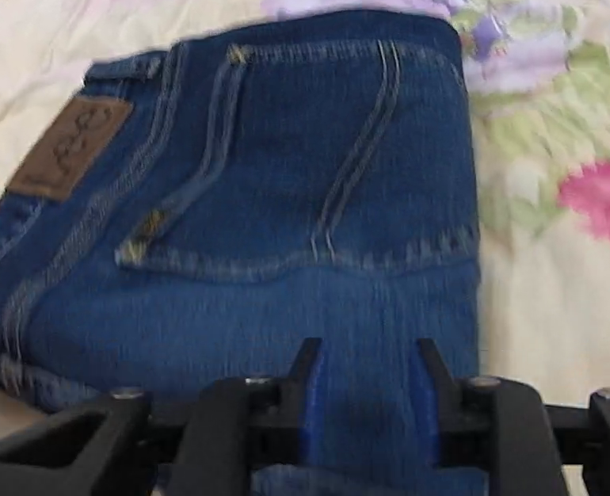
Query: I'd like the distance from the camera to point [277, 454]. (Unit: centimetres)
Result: Approximately 9.3 centimetres.
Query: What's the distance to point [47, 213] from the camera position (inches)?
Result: Approximately 10.8 inches.
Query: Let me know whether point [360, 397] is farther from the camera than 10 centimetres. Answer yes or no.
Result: Yes.
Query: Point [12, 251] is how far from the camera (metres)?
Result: Approximately 0.267 metres.
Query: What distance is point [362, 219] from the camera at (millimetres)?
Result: Approximately 243 millimetres.
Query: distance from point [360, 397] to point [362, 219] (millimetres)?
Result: Approximately 93 millimetres.
